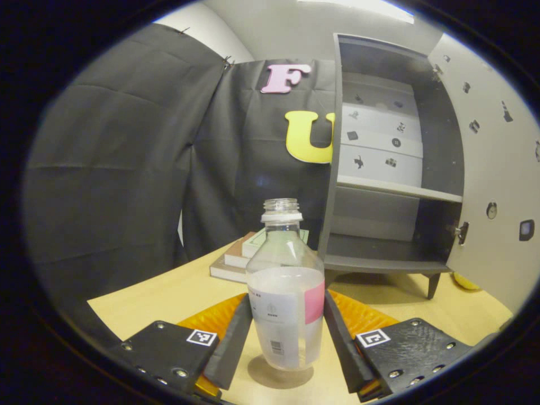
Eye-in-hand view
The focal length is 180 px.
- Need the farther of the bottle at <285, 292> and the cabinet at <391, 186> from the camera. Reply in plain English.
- It would be the cabinet.
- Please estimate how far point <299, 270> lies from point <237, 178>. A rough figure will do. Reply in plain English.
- Straight line: 36 in.
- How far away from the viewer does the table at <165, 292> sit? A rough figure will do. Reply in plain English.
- The table at <165, 292> sits about 14 in away.
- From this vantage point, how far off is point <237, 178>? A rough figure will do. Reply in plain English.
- That's 38 in.
